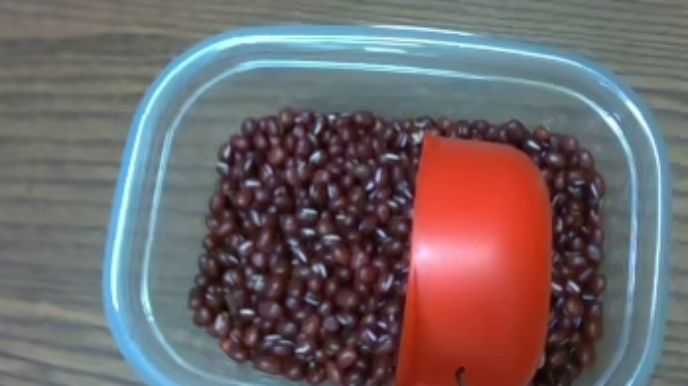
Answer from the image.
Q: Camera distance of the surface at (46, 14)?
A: In this image, the depth of the surface at (46, 14) is roughly 30.1 centimetres.
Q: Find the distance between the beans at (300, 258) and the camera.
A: The z-distance from the camera to the beans at (300, 258) is 21.1 centimetres.
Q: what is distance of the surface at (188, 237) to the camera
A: The range from the camera to the surface at (188, 237) is 22.0 centimetres.
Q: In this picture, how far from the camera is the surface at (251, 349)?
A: The surface at (251, 349) has a depth from the camera of 20.7 centimetres.
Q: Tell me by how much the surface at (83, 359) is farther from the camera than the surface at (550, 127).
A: The front-to-back separation from the surface at (550, 127) back to the surface at (83, 359) is 5.9 centimetres.
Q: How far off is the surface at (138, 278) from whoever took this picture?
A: The picture puts the surface at (138, 278) at a depth of 19.5 centimetres.
